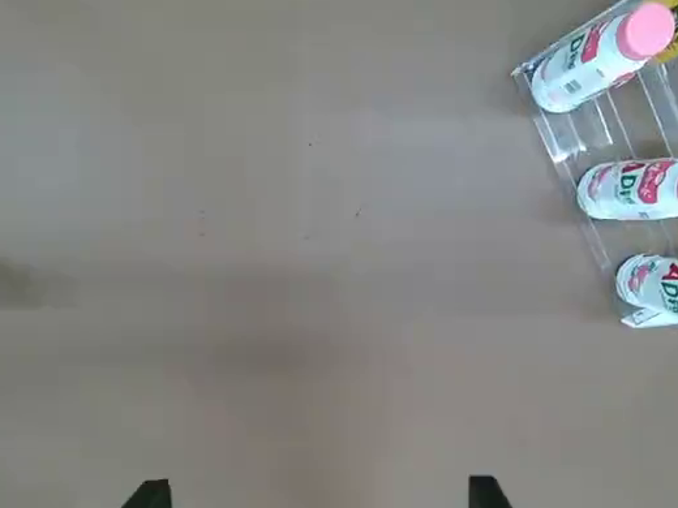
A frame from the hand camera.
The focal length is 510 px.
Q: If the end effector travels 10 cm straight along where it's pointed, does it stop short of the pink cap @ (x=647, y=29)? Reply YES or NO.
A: YES
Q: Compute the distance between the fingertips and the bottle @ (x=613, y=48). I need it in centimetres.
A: approx. 44.2 cm
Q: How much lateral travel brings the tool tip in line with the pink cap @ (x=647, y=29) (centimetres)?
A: 24.3 cm to the right
